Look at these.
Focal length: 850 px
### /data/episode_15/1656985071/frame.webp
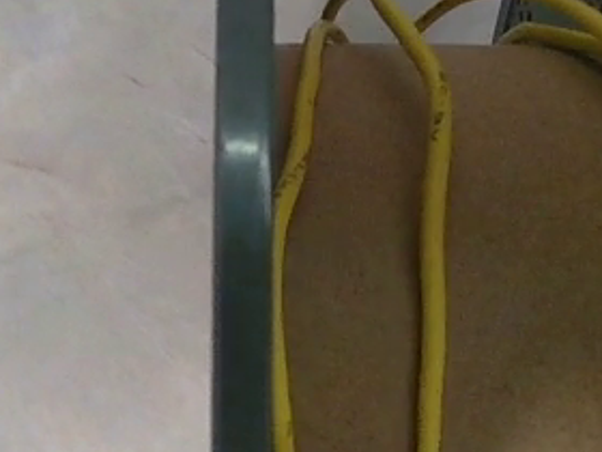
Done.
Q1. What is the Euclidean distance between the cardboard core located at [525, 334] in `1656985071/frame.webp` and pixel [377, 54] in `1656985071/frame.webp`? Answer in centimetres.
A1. 4.8

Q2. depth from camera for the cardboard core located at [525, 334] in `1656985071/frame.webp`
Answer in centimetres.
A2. 12.1

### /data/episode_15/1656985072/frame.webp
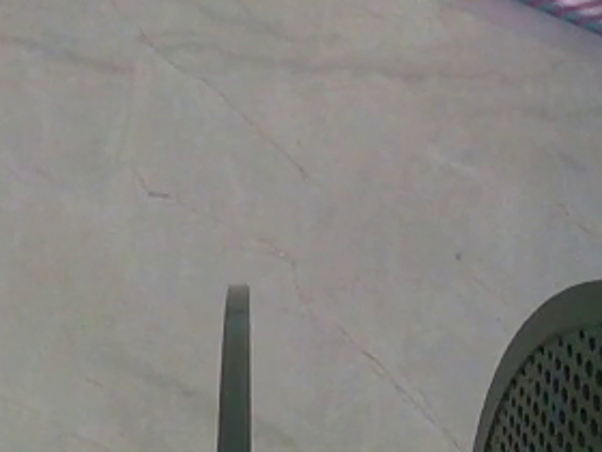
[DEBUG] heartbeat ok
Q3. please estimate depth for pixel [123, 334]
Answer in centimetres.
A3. 32.9

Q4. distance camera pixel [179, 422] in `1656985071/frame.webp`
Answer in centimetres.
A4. 26.7

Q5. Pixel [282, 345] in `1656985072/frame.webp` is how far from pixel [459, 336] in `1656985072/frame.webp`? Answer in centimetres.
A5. 7.3

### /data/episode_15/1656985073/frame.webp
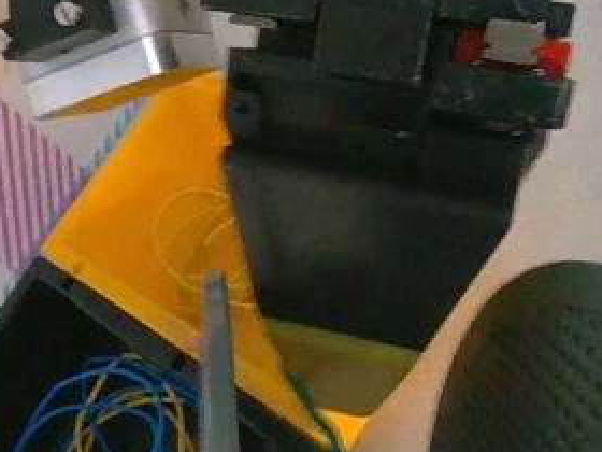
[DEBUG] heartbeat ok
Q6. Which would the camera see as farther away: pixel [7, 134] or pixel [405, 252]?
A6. pixel [7, 134]

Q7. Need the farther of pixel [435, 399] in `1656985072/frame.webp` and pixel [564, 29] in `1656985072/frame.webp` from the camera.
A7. pixel [564, 29] in `1656985072/frame.webp`

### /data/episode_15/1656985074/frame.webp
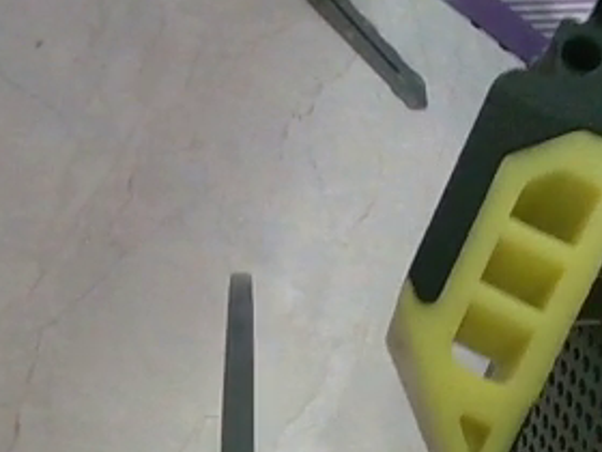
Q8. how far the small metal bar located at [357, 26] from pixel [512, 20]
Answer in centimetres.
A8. 21.8

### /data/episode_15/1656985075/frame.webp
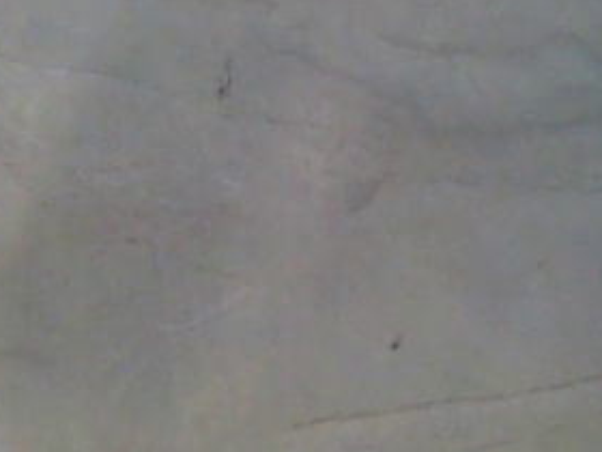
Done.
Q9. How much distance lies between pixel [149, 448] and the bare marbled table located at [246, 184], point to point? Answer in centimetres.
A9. 5.9

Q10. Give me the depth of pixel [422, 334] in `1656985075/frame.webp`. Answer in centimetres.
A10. 15.3

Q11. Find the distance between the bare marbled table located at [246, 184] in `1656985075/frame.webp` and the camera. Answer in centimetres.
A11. 17.1

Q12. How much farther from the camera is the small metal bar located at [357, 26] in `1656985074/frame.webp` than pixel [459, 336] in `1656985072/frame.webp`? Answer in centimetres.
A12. 23.1

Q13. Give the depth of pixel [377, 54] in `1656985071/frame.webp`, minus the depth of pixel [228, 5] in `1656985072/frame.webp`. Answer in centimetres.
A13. -27.1

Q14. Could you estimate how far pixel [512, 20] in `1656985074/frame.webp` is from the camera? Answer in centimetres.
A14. 74.2

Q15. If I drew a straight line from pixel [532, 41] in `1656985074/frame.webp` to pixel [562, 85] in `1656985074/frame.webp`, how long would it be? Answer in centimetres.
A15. 65.2

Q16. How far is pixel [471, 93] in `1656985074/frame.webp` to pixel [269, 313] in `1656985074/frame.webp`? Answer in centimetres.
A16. 27.1

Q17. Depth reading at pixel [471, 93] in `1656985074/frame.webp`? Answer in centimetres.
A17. 62.5

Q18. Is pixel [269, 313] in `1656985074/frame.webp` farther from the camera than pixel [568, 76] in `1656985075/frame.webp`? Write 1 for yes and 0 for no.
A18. 1

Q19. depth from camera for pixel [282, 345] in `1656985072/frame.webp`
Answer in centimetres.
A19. 33.7

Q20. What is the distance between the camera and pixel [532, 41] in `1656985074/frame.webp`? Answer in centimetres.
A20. 75.1

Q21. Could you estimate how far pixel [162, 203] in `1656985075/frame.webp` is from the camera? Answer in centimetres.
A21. 16.6

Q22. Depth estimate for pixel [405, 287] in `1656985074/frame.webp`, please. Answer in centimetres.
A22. 13.7

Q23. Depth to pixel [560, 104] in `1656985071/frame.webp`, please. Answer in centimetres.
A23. 13.3

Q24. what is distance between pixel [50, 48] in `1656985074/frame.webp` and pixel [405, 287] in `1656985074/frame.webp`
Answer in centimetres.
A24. 35.1

